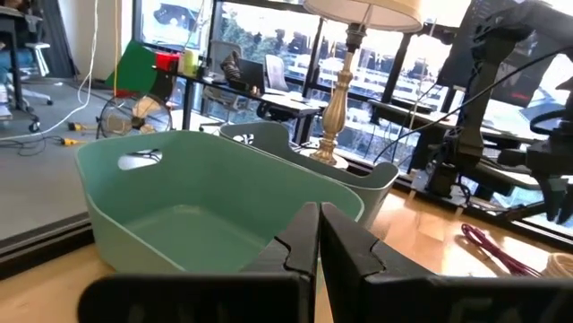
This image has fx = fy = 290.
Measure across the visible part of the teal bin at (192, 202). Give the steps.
Physical size ≈ 28.3 cm
Edges: (86, 201), (362, 201)
Size in the image = 362 - 86 = 276 px
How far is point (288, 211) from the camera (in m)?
0.387
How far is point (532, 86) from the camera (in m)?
1.309
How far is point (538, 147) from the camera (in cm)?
45.5
